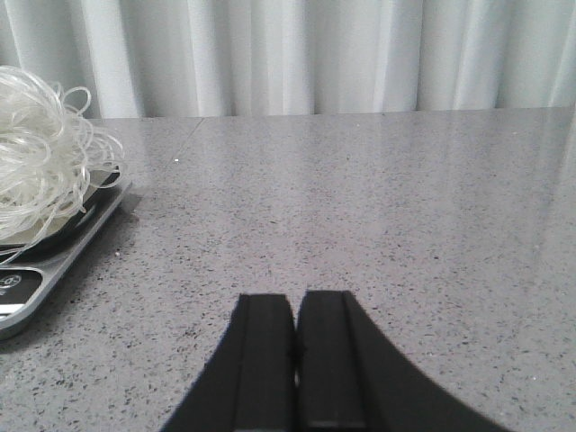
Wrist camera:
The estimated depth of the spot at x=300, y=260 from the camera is 30.7 cm.
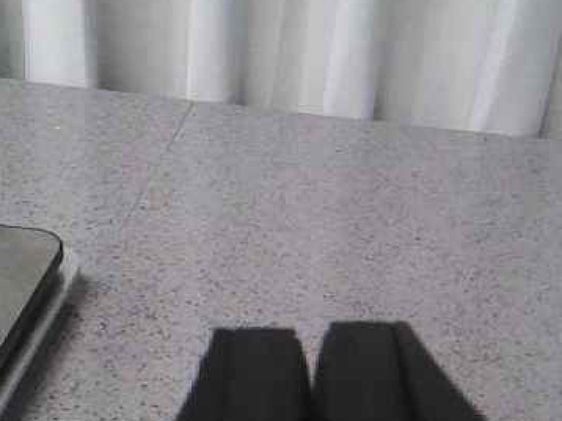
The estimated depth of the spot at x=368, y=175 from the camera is 62.3 cm.
